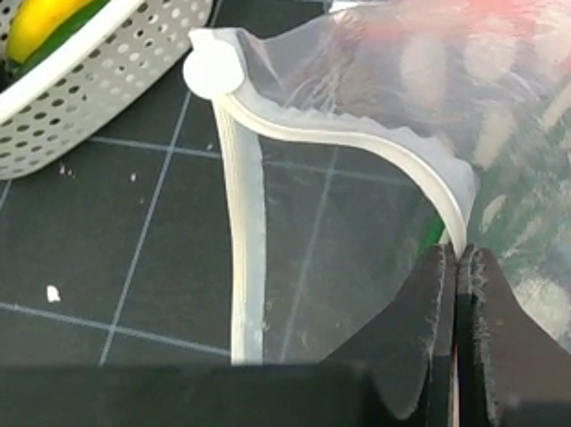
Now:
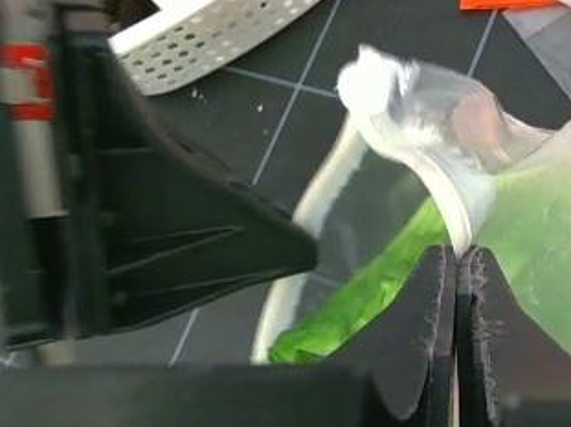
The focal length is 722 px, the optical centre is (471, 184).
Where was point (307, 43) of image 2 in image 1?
[174, 102]
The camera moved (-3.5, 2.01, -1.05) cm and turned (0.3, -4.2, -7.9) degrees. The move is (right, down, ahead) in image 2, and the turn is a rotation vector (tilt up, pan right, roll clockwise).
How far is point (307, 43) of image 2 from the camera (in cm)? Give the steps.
Same point in image 1: (174, 102)
Lens distortion: small
With the camera's turn undone = (174, 102) rotated by (-0.3, 4.2, 7.9) degrees = (247, 73)
Shift in x = 247 - 307 = -60 px
Pixels from centre = 247 - 471 = -224 px
Depth = (focal length * move right - pixels from centre * move ahead) / shift = (722 * (-3.5) - (-224) * (-1.05)) / (-60) = (-2527 - 235.2) / (-60) = -2762.2 / (-60) = 46.0 cm
